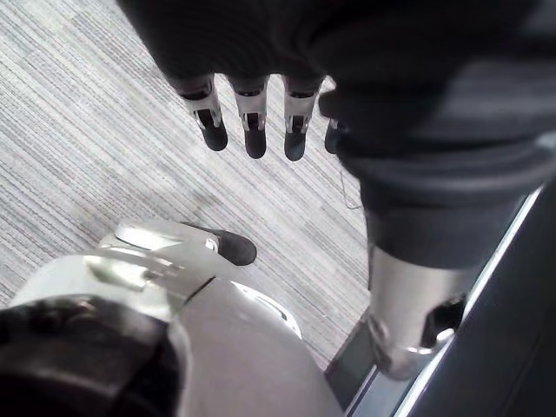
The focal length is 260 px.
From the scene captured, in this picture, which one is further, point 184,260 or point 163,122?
point 163,122

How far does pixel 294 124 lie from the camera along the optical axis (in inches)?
6.36

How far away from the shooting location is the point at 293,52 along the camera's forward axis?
68mm

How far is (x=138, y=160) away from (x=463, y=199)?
0.594m

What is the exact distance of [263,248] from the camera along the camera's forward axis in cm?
59.3

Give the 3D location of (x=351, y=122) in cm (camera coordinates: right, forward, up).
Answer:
(1.6, 6.5, 2.3)

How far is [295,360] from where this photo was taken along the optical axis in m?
0.131

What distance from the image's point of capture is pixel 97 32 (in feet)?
1.734

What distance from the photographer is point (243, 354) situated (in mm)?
110

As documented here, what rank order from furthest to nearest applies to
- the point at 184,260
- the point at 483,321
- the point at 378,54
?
the point at 483,321 > the point at 184,260 > the point at 378,54

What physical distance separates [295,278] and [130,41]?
0.613 metres

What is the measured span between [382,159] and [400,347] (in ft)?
0.228

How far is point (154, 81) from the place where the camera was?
1.805 feet

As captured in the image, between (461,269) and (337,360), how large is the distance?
624mm

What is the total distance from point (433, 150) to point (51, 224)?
64.7 cm

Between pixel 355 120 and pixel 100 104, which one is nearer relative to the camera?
pixel 355 120

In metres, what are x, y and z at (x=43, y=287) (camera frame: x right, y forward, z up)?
(-0.115, 0.123, -0.033)

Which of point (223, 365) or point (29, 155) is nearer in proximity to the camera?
point (223, 365)

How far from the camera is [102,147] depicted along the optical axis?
0.521 m

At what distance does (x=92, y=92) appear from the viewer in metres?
0.521

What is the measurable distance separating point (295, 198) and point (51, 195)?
19.00 inches

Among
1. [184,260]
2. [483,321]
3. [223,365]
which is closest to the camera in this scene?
[223,365]

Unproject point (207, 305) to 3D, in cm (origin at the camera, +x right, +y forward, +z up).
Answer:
(-3.9, 13.0, -4.4)
